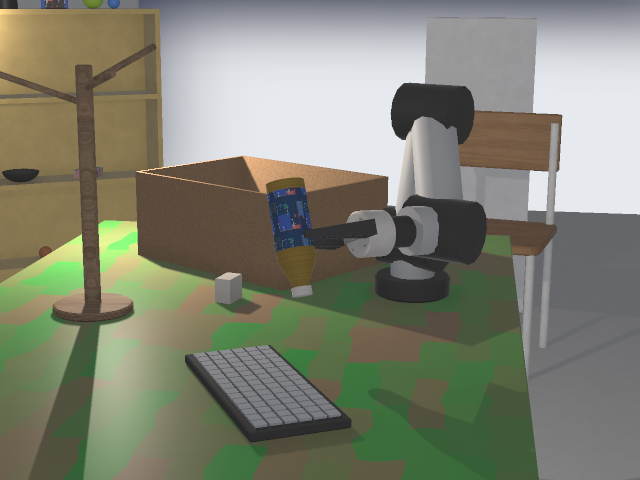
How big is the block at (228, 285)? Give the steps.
Real size ~ 5.4 cm
Opposite edges: (228, 272), (228, 303)
Size in pixels = 303 - 272 = 31 px
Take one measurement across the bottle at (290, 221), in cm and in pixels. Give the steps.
Real size ~ 17.3 cm
Opposite edges: (284, 179), (302, 296)
Size in pixels = sqrt((302 - 284)**2 + (296 - 179)**2) = 118 px
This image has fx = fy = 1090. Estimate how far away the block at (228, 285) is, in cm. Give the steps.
Depth = focal length * real size / size in pixels = 1090 * 5.4 / 31 = 189.9 cm
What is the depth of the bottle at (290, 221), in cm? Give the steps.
Depth = focal length * real size / size in pixels = 1090 * 17.3 / 118 = 159.8 cm
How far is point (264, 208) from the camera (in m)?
1.933
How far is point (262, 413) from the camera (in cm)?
132.9
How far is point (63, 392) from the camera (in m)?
1.440
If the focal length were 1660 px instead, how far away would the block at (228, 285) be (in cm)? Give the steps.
Depth = focal length * real size / size in pixels = 1660 * 5.4 / 31 = 289.2 cm
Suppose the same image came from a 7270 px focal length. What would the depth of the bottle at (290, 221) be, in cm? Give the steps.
Depth = focal length * real size / size in pixels = 7270 * 17.3 / 118 = 1065.9 cm
